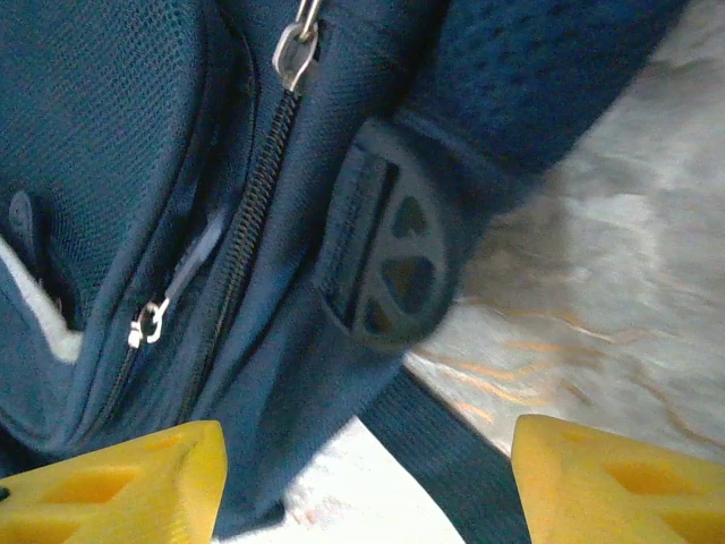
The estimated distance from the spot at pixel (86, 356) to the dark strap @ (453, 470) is 10.1 cm.
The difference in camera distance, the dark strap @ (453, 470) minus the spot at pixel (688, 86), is 3.9 cm.
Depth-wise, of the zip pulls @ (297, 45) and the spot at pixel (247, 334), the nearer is the zip pulls @ (297, 45).
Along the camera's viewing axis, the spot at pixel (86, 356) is 11.1 cm out.
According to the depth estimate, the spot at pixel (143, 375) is 12.1 cm from the camera.
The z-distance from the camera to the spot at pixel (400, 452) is 13.2 cm.
